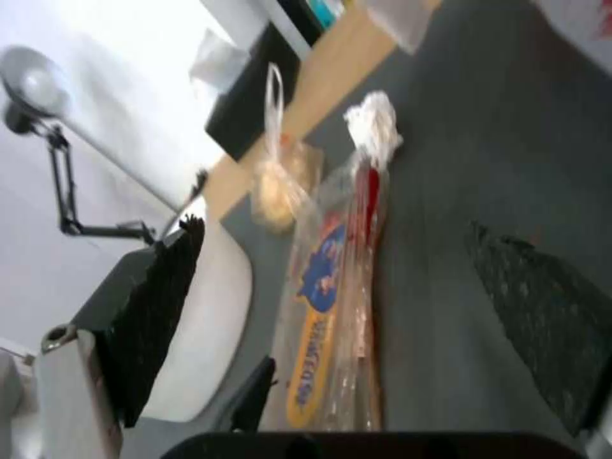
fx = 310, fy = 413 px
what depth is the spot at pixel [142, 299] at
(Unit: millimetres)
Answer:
about 85 mm
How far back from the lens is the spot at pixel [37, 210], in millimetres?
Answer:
about 979 mm
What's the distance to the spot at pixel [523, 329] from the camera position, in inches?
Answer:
about 3.6 in
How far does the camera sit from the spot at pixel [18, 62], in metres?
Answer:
about 0.632 m
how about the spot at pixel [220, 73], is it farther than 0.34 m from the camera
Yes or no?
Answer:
yes
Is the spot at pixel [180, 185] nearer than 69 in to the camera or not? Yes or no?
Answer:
yes
